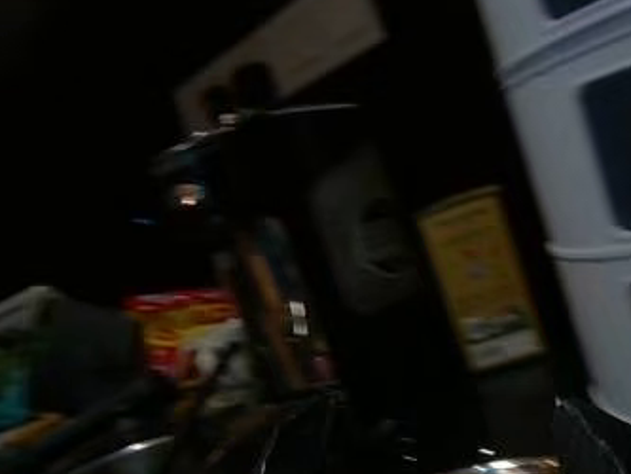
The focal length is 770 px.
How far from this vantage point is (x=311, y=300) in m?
0.598

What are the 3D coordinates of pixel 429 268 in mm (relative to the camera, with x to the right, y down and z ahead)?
(96, 26, 647)

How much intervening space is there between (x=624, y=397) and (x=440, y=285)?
24.9 cm

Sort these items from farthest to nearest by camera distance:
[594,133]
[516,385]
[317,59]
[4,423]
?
[4,423]
[317,59]
[516,385]
[594,133]

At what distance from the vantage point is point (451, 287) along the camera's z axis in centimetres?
63.4

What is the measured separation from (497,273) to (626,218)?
25.2cm

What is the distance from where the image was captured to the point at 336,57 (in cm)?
80.9

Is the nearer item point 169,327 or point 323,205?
point 323,205

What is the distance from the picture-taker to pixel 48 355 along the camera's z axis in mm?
888

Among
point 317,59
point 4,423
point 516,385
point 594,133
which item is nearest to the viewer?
point 594,133

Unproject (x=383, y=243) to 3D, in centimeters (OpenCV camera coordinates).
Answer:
(5.5, 0.5, 61.8)

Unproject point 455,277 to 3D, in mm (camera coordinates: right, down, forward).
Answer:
(116, 33, 632)

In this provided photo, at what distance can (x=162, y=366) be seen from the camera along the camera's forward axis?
91.9 cm

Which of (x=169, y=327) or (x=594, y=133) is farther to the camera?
(x=169, y=327)

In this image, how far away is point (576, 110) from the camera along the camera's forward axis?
371mm

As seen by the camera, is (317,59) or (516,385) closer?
(516,385)

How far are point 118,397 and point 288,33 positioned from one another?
0.440 meters

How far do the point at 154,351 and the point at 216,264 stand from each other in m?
0.360

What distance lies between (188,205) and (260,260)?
0.073 meters

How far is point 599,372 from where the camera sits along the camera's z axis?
43.0cm

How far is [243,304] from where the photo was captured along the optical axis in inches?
24.84

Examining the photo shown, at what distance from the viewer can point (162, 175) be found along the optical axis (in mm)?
564

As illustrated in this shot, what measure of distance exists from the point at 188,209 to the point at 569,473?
0.482 m
